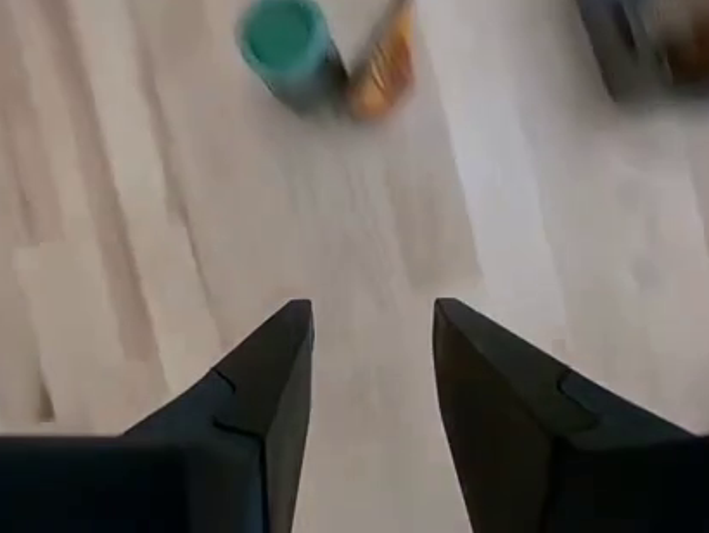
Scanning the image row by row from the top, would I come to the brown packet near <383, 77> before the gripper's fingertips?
yes
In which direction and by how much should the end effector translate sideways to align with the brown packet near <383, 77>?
2.3 centimetres to the right
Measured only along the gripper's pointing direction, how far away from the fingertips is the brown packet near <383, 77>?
21.0 centimetres
